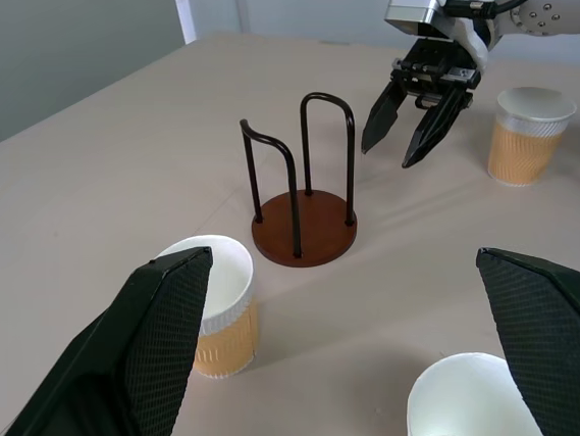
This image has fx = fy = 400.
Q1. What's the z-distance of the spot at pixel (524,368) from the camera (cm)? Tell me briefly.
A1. The depth is 8.1 cm.

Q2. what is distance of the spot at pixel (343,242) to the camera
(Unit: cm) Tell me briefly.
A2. Around 37.9 cm.

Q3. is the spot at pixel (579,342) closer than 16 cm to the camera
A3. Yes.

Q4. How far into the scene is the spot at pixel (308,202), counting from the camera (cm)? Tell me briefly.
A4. Close to 42.6 cm.

